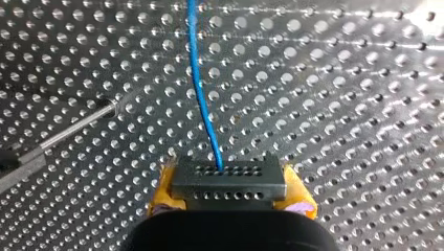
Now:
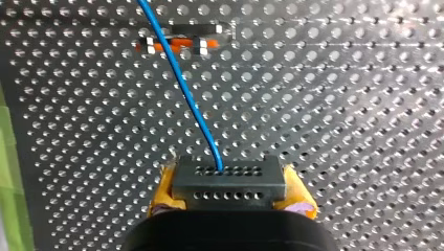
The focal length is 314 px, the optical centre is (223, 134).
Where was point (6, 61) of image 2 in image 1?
out of view
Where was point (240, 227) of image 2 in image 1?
on the gripper
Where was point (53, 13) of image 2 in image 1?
out of view
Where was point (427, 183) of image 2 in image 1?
out of view
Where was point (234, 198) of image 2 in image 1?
moved
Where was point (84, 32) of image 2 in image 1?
out of view
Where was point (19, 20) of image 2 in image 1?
out of view
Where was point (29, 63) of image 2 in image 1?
out of view
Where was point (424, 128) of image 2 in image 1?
hidden
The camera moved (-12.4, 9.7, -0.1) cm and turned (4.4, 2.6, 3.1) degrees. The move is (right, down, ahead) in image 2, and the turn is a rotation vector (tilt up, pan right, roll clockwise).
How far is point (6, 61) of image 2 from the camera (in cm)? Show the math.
In image 1: out of view, so can't triangulate
Depth by eye: about 34.0 cm
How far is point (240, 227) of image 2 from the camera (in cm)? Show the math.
In image 1: it moves with the camera, so can't triangulate
Depth by eye: about 8.2 cm
